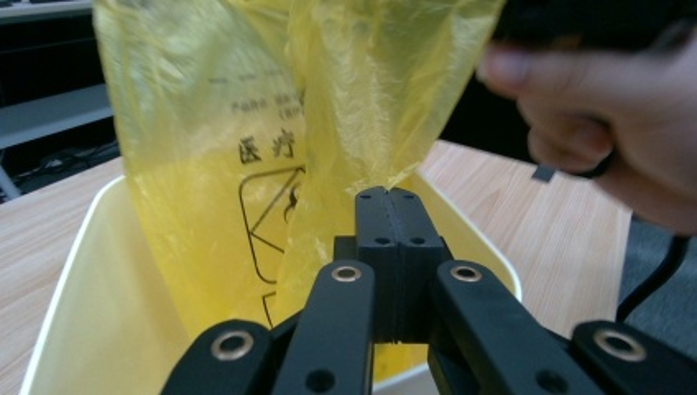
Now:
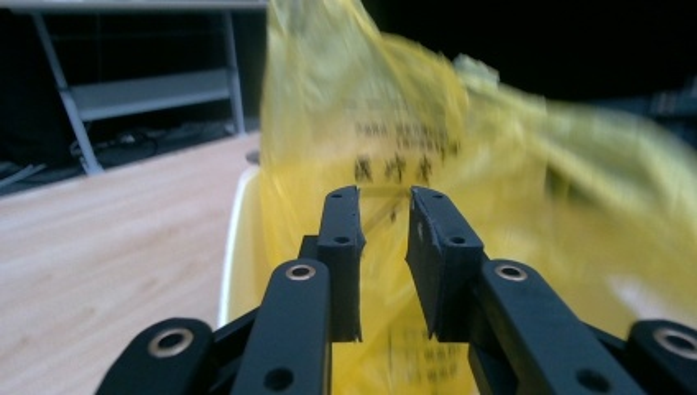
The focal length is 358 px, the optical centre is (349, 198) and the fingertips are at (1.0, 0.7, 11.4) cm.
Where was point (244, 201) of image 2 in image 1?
[98, 210]
